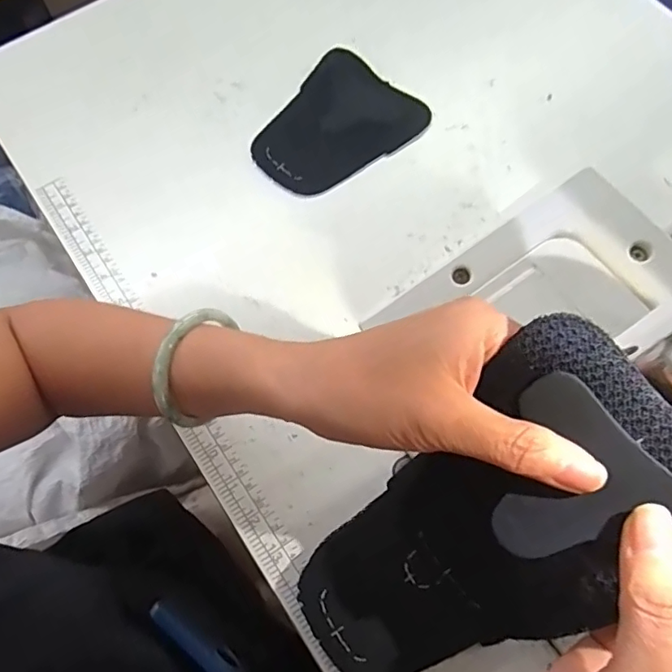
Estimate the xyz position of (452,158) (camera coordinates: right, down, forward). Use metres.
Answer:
(0.090, -0.137, 0.449)

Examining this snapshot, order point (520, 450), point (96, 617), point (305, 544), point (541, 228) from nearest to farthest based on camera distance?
point (520, 450), point (96, 617), point (305, 544), point (541, 228)

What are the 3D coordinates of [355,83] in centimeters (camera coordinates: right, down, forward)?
(1.5, -20.6, 47.4)

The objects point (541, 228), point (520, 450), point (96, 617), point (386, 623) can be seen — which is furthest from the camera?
point (541, 228)

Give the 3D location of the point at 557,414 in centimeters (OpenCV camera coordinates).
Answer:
(7.9, 2.9, 19.9)

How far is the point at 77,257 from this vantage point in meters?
0.408

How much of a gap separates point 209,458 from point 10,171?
0.523 meters

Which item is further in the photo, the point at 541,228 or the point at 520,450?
the point at 541,228

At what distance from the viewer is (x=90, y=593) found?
0.880ft

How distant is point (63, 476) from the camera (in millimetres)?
503

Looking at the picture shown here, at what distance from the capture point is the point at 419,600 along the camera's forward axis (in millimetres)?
295

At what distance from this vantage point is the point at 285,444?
35.4 cm

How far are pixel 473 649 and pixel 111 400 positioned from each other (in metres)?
0.253

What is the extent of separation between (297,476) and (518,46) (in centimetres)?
40.6

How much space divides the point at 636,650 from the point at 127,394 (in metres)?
0.266

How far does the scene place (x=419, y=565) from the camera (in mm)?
302

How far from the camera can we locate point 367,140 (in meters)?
0.451

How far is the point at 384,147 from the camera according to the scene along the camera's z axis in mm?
451

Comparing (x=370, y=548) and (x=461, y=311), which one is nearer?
(x=461, y=311)

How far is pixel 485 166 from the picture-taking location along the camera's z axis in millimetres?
448

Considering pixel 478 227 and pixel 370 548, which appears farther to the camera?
pixel 478 227

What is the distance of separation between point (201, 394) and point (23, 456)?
0.336 meters

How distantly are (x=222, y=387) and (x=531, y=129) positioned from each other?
0.350 metres
